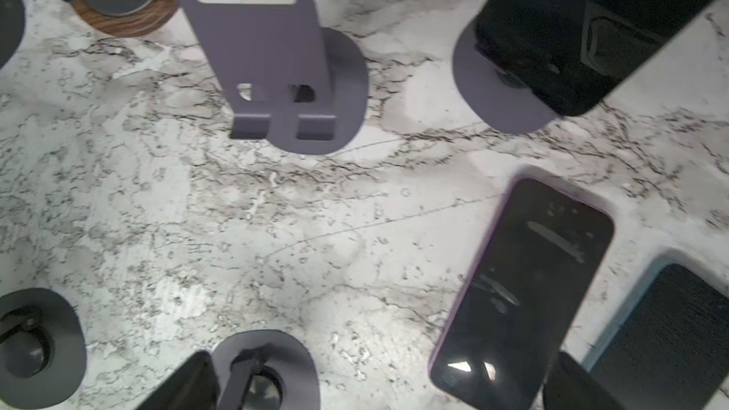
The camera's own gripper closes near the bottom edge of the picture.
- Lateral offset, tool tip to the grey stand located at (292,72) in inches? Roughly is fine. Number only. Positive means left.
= 2
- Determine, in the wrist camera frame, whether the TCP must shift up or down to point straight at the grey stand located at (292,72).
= up
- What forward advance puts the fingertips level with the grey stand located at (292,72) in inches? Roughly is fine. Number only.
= 5
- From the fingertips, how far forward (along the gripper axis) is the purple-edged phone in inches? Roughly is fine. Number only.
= 5
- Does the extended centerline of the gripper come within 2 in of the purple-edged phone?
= no
